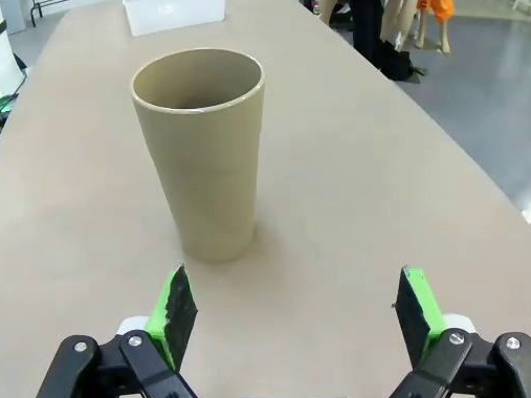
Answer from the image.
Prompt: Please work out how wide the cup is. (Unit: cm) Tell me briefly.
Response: The real width of the cup is roughly 7.4 centimeters.

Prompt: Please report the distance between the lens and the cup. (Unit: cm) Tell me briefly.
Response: The distance from the camera to the cup is 21.9 centimeters.

